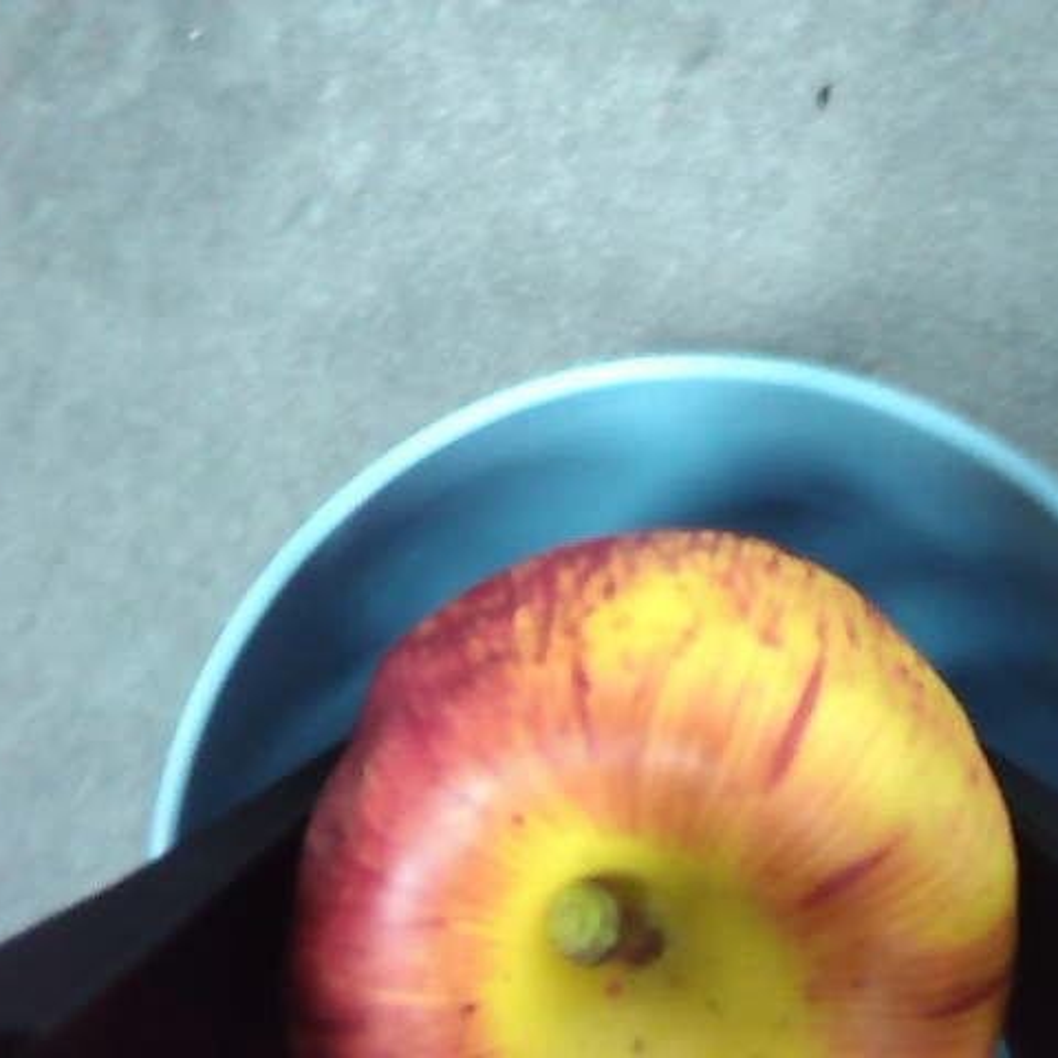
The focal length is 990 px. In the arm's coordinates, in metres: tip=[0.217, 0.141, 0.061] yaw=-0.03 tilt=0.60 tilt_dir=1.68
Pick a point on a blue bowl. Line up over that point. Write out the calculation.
Blue bowl: at (702, 441)
Spot straight below the gripper: (660, 764)
Error right in the image: about 0.006 m
Error up in the image: about 0.041 m
Image right, in the arm's axes = (cos(yaw), sin(yaw)) = (cos(-0.03), sin(-0.03)) = (1.000, -0.030)
Image up, in the arm's axes = (-sin(yaw), cos(yaw)) = (0.030, 1.000)
Move = error right * image right + error up * image up = 0.006 * (1.000, -0.030) + 0.041 * (0.030, 1.000) = (0.007, 0.041) m
New position = tip + move = (0.217, 0.141) + (0.007, 0.041) = (0.224, 0.182) m
Distance to move = sqrt(0.007^2 + 0.041^2) = 0.042 m
Lined up before moving (within 0.02 m)? 0.042 >= 0.02, so no
